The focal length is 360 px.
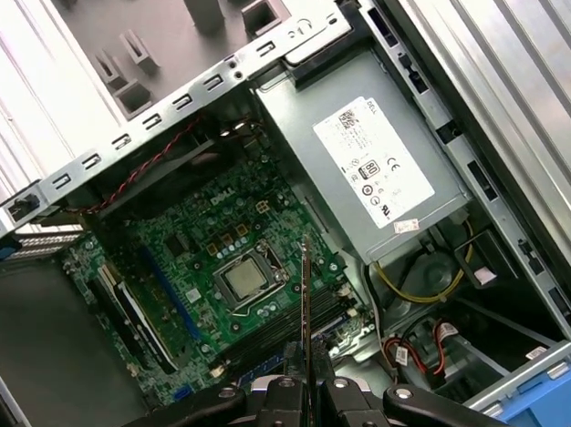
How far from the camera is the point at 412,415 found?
3.66 inches

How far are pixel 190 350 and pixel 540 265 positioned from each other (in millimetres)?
292

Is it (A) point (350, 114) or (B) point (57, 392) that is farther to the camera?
(B) point (57, 392)

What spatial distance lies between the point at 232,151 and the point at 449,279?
0.260 m

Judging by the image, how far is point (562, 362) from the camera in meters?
0.221

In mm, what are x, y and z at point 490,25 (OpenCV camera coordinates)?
(115, -106, 202)

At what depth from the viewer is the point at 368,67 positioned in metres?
0.230

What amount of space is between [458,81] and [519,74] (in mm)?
33

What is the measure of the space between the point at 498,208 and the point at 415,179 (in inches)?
2.04

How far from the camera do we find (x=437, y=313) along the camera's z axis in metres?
0.369

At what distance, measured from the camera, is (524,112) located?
0.204 metres

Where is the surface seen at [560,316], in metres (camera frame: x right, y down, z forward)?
(0.168, 0.063, 0.217)

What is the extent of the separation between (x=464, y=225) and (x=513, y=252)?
67 millimetres

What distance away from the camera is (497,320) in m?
0.294

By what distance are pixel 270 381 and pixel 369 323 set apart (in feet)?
0.894

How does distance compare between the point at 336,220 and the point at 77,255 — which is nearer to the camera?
the point at 336,220

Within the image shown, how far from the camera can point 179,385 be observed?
368 millimetres

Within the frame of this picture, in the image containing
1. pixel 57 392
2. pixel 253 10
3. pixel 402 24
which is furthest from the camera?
pixel 253 10

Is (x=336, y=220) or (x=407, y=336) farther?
(x=407, y=336)

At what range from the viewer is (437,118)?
0.721 feet

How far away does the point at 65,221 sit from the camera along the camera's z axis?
11.45 inches

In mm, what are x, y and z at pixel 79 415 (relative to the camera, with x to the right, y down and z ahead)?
(-167, 164, 287)

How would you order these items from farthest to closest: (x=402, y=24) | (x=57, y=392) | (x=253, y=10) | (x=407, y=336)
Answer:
(x=407, y=336), (x=253, y=10), (x=57, y=392), (x=402, y=24)
